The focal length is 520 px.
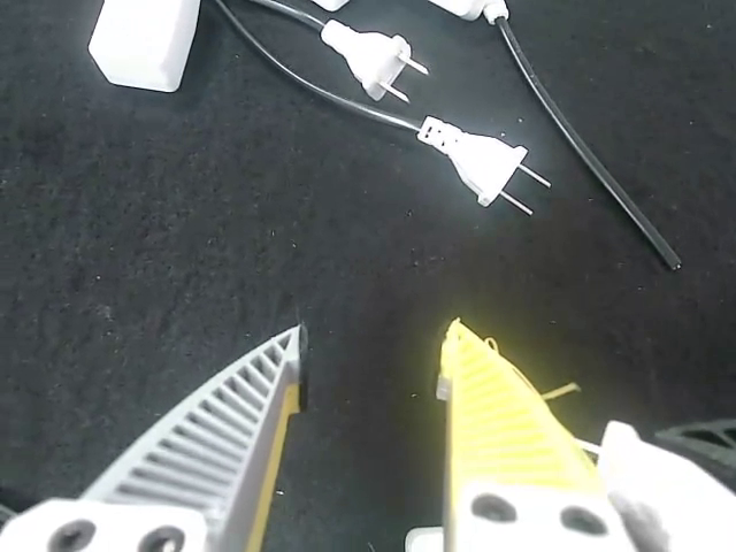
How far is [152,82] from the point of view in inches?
7.88

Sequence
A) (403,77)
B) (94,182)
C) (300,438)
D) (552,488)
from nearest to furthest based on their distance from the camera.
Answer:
(552,488) < (300,438) < (94,182) < (403,77)

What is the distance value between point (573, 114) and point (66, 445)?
0.724ft

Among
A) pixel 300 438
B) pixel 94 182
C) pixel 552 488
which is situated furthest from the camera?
pixel 94 182

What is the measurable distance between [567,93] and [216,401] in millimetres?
196

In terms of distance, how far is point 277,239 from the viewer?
18.8 centimetres

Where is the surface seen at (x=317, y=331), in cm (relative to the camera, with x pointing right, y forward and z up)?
(-1.3, 17.8, -2.2)

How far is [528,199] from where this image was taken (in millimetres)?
201

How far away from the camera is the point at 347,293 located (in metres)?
0.18

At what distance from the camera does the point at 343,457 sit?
16.4 cm

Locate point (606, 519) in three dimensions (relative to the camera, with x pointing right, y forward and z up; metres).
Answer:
(0.032, 0.067, -0.032)

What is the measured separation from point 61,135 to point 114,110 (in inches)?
0.83

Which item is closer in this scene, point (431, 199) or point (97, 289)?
point (97, 289)

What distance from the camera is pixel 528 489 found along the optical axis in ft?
0.23

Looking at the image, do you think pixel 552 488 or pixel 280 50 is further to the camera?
pixel 280 50

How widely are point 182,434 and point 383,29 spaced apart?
195 millimetres

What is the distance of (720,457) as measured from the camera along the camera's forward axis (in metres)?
0.09

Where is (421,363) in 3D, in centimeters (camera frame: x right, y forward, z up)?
(2.2, 17.6, -3.2)

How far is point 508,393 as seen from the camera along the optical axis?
9.2 cm

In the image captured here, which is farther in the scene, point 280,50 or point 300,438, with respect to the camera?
point 280,50

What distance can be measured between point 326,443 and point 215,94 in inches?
5.47

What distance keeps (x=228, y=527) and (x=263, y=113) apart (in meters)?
0.17

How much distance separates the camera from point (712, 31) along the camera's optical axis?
0.24 meters
